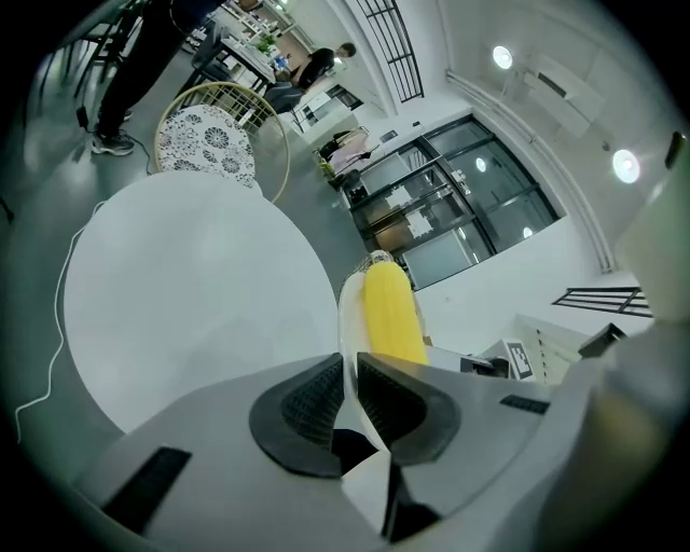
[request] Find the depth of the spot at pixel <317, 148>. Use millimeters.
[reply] 3624
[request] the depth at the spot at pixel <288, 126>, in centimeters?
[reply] 296.5
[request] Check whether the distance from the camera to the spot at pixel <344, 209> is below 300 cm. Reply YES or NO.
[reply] NO
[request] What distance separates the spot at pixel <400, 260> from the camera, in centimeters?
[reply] 353.0
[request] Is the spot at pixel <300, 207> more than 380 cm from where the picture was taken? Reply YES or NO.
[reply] NO
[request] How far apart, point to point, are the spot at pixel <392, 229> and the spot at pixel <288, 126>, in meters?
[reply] 3.555
